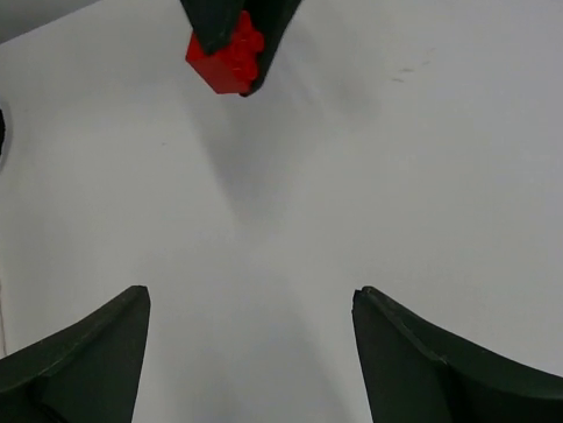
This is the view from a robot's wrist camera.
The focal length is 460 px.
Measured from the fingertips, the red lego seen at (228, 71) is 0.121 m away.
